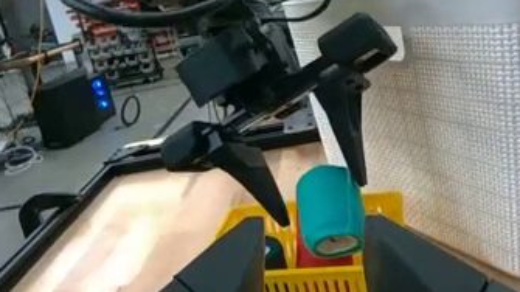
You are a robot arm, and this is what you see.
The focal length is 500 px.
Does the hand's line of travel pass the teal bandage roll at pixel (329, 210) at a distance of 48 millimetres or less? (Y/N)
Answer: N
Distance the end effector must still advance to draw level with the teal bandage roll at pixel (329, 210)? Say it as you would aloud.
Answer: Two hundred sixteen millimetres
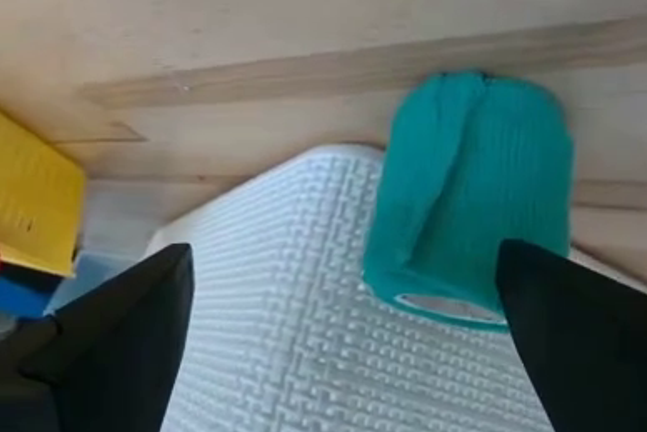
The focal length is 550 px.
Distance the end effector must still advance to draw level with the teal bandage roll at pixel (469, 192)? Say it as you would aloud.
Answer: Nineteen millimetres
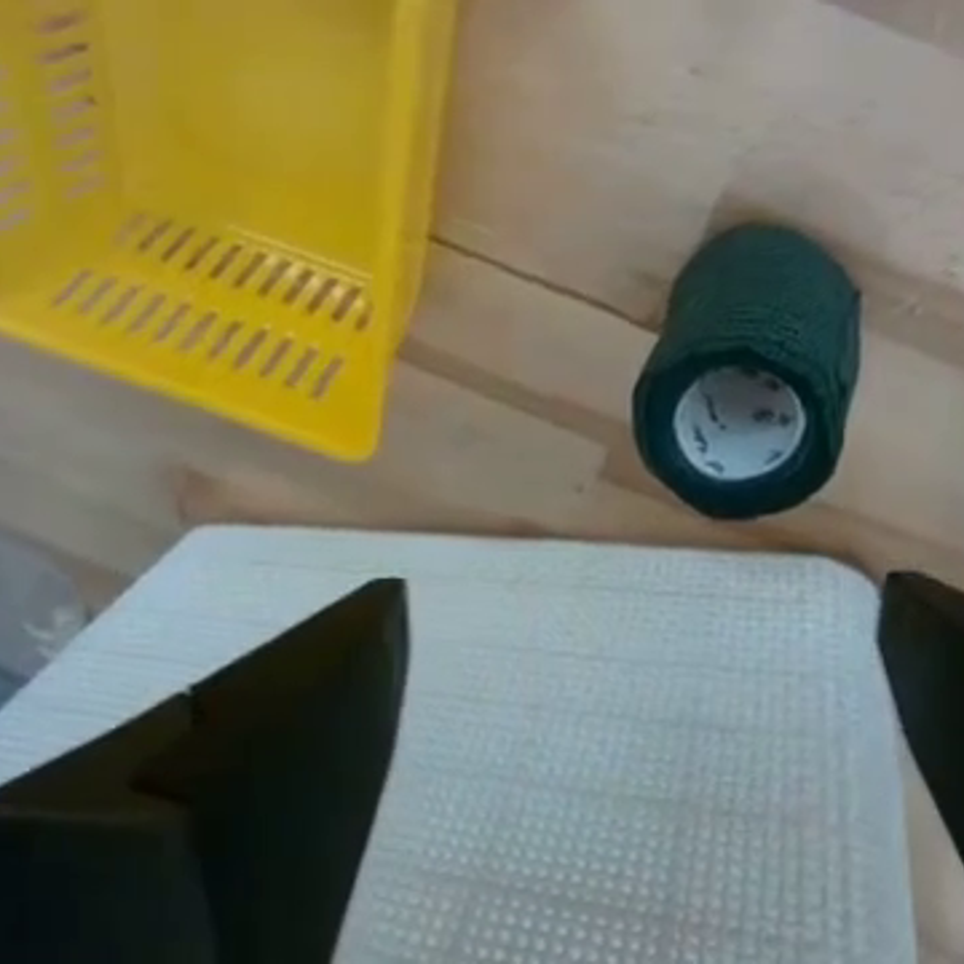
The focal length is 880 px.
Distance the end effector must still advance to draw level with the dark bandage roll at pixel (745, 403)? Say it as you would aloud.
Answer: Eighty-eight millimetres
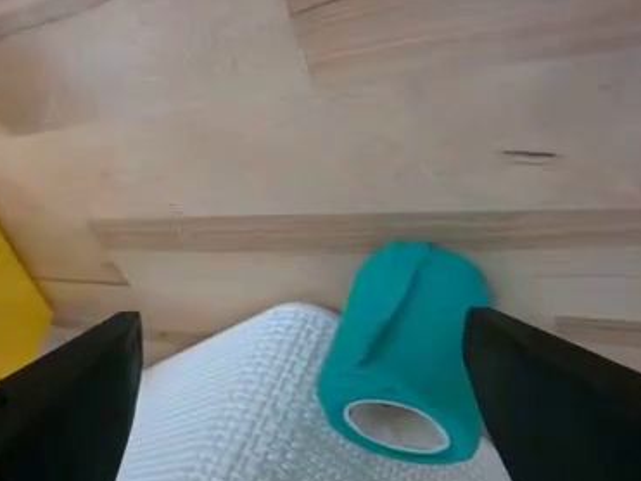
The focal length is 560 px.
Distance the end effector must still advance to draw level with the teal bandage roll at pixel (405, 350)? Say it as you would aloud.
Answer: Forty-one millimetres
